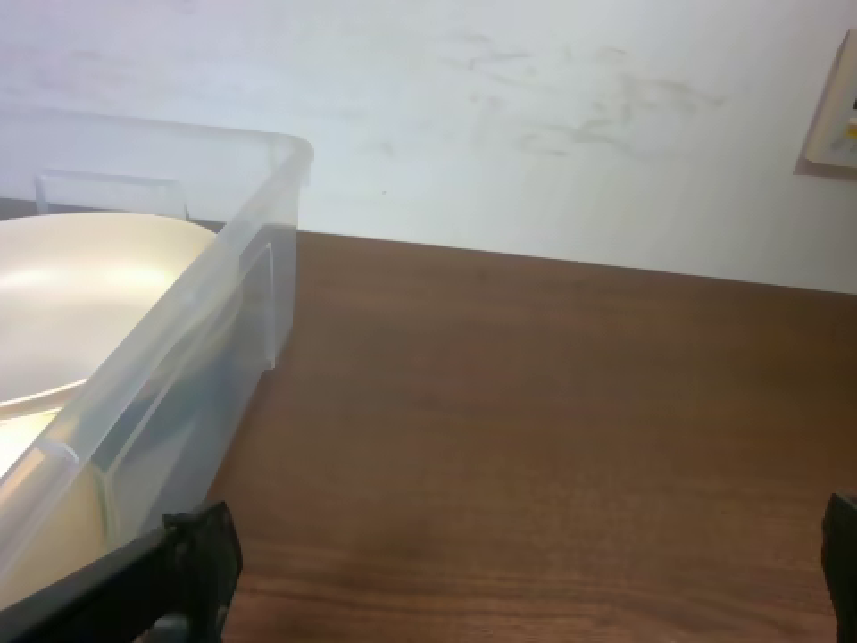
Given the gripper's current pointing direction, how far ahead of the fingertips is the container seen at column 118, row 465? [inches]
~3.3 inches.
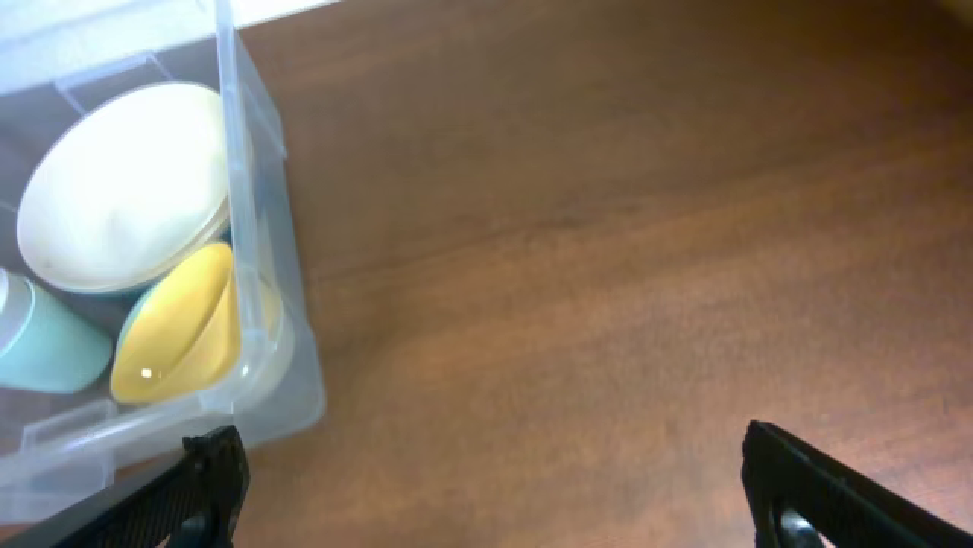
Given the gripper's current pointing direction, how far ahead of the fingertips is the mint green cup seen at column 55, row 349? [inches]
~8.8 inches.
